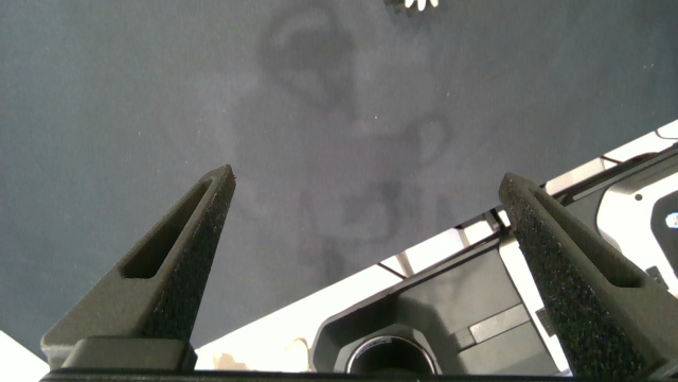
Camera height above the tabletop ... 24.1 centimeters
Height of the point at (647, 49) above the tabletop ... 0.0 centimeters
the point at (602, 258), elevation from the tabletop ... 17.7 centimeters
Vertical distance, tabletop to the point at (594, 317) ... 19.0 centimeters
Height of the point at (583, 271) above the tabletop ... 18.2 centimeters
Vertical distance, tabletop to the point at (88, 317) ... 18.6 centimeters
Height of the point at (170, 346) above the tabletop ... 19.3 centimeters
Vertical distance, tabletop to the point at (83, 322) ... 18.7 centimeters
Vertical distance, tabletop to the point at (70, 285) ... 0.0 centimeters
